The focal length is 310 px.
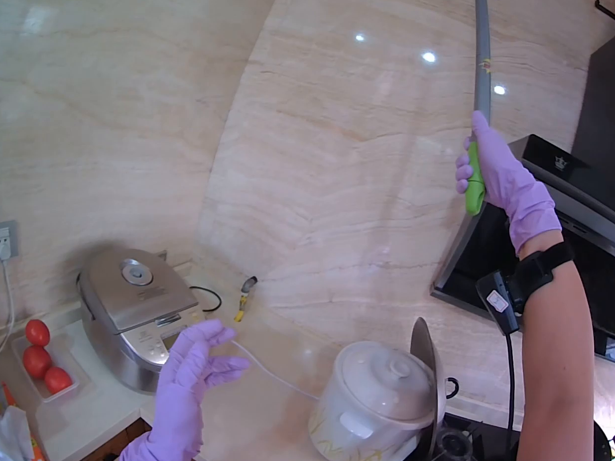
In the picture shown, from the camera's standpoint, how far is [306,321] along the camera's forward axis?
102.7 cm

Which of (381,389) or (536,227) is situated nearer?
(536,227)

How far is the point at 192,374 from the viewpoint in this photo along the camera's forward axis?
0.22 m

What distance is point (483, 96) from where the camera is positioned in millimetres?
339

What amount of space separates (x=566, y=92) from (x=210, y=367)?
3.486 feet

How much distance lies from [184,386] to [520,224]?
0.35 metres

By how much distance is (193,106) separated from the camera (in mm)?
844

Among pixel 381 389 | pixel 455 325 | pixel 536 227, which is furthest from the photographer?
pixel 455 325

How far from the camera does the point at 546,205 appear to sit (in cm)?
23.7

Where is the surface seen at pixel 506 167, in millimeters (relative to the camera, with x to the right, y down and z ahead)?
(218, -68, 278)

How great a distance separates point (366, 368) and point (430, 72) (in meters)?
0.82

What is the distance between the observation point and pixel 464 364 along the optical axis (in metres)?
0.83

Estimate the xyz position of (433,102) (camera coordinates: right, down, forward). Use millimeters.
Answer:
(359, -369, 770)

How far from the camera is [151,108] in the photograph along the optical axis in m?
0.71

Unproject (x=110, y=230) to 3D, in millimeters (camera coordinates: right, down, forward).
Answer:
(-563, 8, 741)

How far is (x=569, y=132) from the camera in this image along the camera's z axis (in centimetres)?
61.2

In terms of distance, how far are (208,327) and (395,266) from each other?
0.71 meters

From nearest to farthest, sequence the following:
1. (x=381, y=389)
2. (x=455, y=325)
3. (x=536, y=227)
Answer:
(x=536, y=227), (x=381, y=389), (x=455, y=325)

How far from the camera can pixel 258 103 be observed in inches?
37.46

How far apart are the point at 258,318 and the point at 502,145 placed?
37.10 inches

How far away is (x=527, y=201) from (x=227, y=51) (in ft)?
3.12

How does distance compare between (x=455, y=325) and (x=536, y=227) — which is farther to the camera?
(x=455, y=325)
